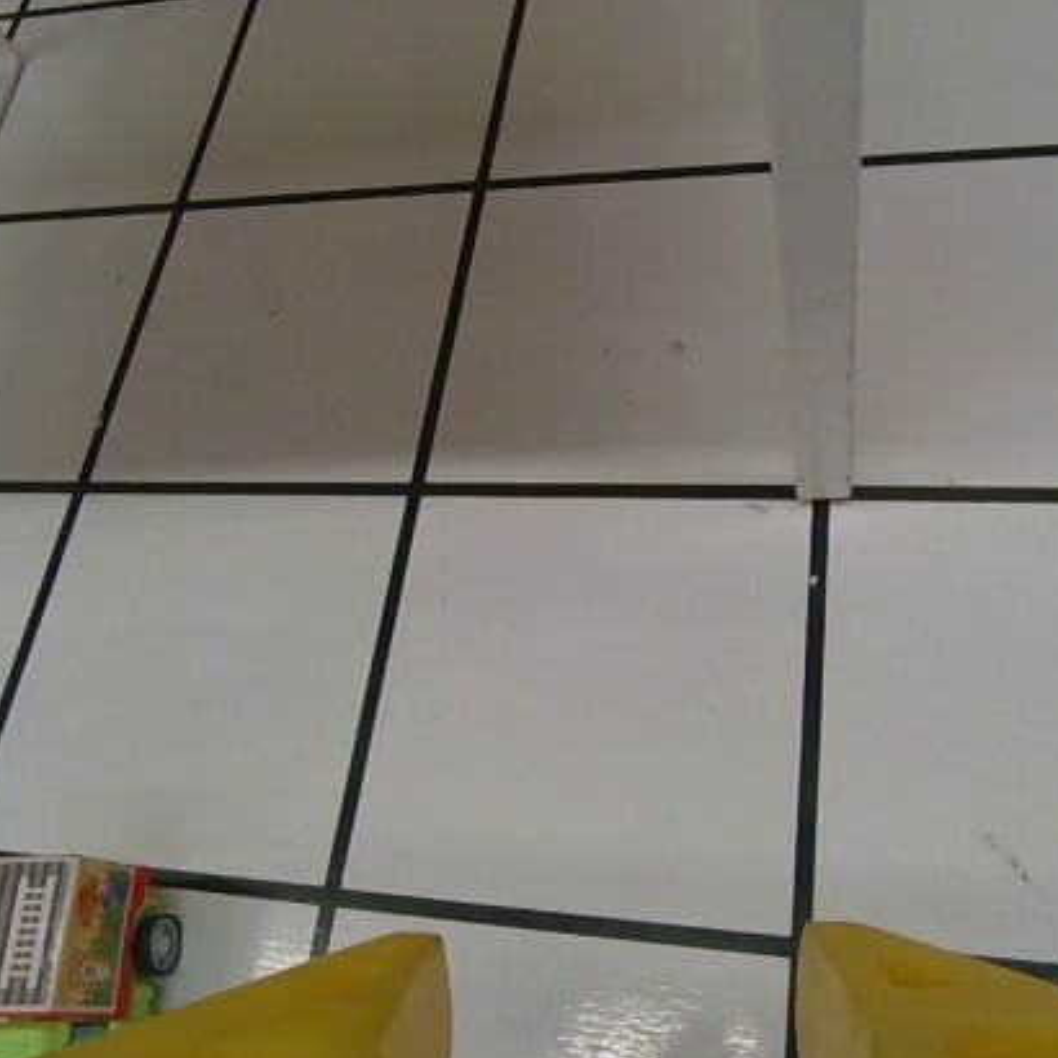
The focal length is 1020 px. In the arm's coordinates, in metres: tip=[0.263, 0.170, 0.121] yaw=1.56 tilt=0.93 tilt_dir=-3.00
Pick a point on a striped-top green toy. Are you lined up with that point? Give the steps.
Striped-top green toy: pixel (45, 938)
Going straight down, the gripper lands at: (741, 1042)
Error right in the image ~ -0.124 m
Error up in the image ~ 0.020 m
Image right, in the arm's axes = (cos(yaw), sin(yaw)) = (cos(1.56), sin(1.56)) = (0.011, 1.000)
Image up, in the arm's axes = (-sin(yaw), cos(yaw)) = (-1.000, 0.011)
Move = error right * image right + error up * image up = -0.124 * (0.011, 1.000) + 0.020 * (-1.000, 0.011) = (-0.021, -0.124) m
Goal = tip + move = (0.263, 0.170) + (-0.021, -0.124) = (0.242, 0.046) m
Distance to move = sqrt((-0.021)**2 + (-0.124)**2) = 0.126 m
Lined up (within 0.02 m)? 0.126 >= 0.02, so no
